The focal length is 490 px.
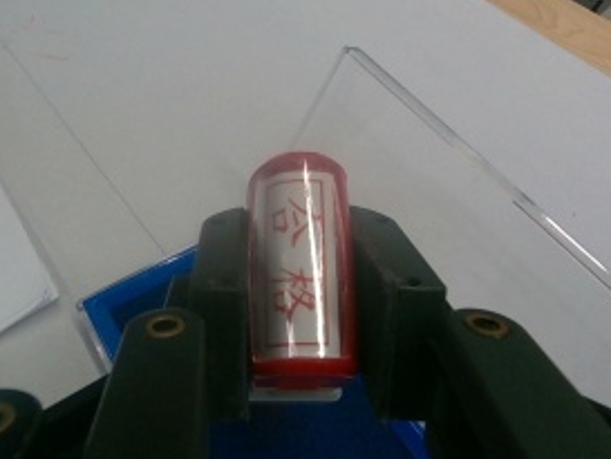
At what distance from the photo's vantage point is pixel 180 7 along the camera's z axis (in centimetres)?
31.5

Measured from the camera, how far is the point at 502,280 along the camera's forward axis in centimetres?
23.6

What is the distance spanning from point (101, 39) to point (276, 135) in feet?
0.433

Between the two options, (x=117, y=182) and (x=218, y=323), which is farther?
(x=117, y=182)

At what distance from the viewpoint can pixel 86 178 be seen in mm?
232

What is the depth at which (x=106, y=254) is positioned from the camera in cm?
21.1

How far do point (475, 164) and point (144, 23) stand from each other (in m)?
0.220

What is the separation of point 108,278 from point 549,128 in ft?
0.847

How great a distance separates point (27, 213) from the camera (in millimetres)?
216

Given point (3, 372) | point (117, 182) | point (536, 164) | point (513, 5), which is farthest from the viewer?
point (513, 5)

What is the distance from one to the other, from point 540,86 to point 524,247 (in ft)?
0.418

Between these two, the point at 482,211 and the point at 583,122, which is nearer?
the point at 482,211

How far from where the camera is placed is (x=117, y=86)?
0.269 metres

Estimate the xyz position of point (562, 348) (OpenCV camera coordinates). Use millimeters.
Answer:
(109, 51, 222)

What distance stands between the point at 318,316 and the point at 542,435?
0.133ft

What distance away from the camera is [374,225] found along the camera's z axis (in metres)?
0.099

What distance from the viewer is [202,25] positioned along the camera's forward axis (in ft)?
1.010

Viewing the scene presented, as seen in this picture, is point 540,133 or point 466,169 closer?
point 466,169

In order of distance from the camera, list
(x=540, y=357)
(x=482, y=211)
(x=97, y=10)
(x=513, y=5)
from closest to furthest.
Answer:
(x=540, y=357) < (x=482, y=211) < (x=97, y=10) < (x=513, y=5)

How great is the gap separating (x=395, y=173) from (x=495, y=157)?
6.1 centimetres

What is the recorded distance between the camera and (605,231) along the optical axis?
0.857 ft

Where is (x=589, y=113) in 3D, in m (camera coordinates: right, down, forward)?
(0.170, -0.070, 0.311)

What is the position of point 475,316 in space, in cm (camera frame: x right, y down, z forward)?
(2.5, 1.3, 7.5)
